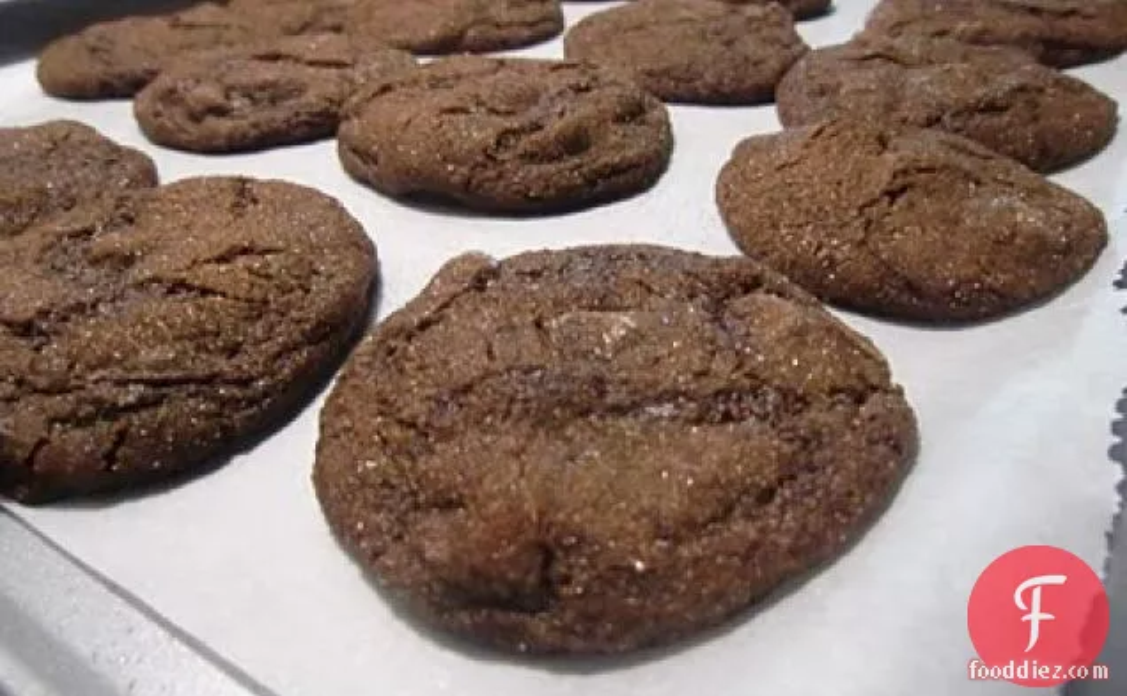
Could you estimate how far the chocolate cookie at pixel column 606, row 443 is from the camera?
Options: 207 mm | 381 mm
207 mm
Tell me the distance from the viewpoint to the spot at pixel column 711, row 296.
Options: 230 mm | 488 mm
230 mm
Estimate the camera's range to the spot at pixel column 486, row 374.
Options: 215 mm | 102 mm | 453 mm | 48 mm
215 mm
